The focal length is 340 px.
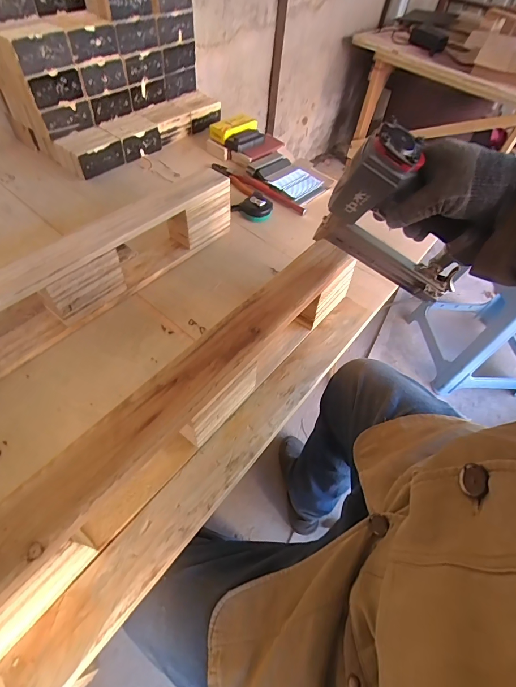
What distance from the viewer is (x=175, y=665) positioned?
40.6 cm

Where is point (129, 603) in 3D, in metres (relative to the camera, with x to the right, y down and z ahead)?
(-0.130, 0.264, 0.349)

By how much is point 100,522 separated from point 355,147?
1.91 meters

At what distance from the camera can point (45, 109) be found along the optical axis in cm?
72.2

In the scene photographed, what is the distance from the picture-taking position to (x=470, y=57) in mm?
1257

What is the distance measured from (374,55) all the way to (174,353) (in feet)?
5.11

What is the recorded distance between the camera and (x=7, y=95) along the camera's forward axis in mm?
745

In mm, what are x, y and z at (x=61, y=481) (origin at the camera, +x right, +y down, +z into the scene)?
(-178, 125, 312)

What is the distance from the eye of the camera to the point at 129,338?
566mm

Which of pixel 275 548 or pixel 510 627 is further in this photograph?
pixel 275 548

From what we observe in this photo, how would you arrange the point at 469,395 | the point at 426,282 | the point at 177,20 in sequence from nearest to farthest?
the point at 426,282
the point at 177,20
the point at 469,395

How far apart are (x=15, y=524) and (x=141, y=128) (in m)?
0.86

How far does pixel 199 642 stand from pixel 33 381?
0.40m

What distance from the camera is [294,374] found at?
0.53m

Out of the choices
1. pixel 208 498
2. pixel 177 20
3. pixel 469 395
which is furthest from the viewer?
pixel 469 395

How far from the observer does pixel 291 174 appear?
0.84 metres

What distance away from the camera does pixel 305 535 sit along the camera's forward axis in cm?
92.0

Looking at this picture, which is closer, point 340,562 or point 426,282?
point 340,562

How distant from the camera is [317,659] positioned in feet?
1.08

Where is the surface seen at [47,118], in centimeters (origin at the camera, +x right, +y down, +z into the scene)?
(-45.0, -48.3, 73.7)

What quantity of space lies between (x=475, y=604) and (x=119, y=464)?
286 mm

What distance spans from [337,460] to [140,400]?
0.53 meters

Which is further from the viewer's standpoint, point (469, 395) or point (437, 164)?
point (469, 395)
